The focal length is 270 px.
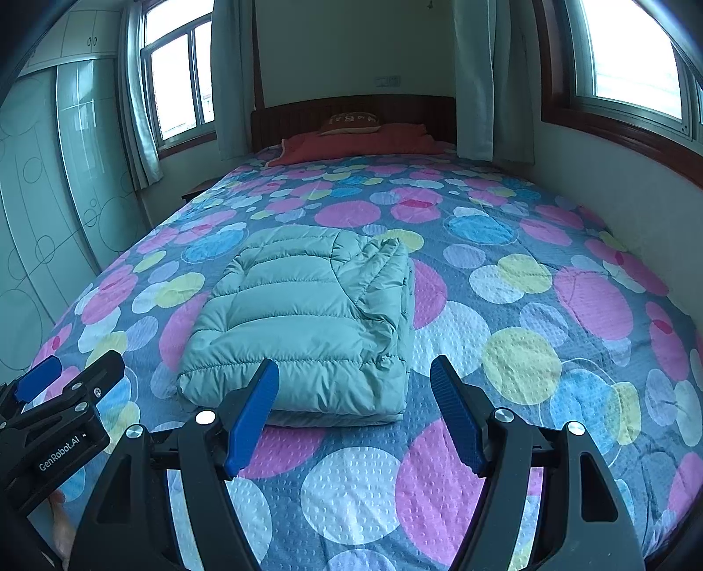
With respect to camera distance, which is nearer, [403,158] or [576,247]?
[576,247]

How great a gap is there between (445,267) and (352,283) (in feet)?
0.66

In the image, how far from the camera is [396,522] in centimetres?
14.6

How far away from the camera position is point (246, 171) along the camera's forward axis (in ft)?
4.30

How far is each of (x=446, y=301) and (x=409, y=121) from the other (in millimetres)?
1702

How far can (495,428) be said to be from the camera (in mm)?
68

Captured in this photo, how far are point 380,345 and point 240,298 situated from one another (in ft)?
0.50

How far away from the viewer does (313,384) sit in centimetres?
18.9

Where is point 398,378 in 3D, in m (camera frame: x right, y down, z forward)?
(0.033, 0.065, 0.202)

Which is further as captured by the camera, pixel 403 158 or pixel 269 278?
pixel 403 158

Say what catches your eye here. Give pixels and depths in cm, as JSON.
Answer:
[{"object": "jacket", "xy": [307, 316], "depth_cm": 23.3}, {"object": "bedspread", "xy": [527, 307], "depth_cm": 31.9}]

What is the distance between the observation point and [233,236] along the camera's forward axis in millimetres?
571

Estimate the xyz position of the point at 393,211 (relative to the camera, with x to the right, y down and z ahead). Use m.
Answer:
(0.089, -0.198, 0.610)

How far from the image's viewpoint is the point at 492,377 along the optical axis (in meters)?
0.25

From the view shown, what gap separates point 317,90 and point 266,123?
432 millimetres

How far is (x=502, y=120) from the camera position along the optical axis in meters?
0.74

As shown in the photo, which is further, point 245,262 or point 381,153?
point 381,153

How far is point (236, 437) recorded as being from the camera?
68mm
